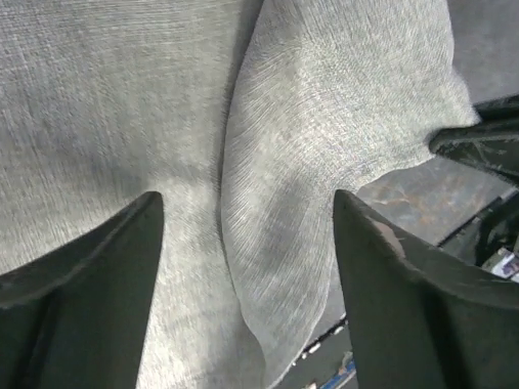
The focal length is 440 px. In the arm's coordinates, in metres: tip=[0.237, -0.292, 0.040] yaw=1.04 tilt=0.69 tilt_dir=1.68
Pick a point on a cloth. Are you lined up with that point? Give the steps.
Cloth: at (32, 25)
Going straight down, the gripper lands at: (203, 162)
Gap right in the picture ≈ -0.049 m
Gap up in the picture ≈ 0.060 m
Picture right, in the arm's axes = (cos(yaw), sin(yaw)) = (cos(1.04), sin(1.04)) = (0.506, 0.862)
Picture up, in the arm's axes = (-sin(yaw), cos(yaw)) = (-0.862, 0.506)
Move = gap right × picture right + gap up × picture up = -0.049 × (0.506, 0.862) + 0.060 × (-0.862, 0.506) = (-0.077, -0.012) m
Target = tip + move = (0.237, -0.292) + (-0.077, -0.012) = (0.160, -0.304) m
Length of the move = √((-0.077)² + (-0.012)²) = 0.078 m
Lined up (within 0.02 m)? 0.078 ≥ 0.02, so no
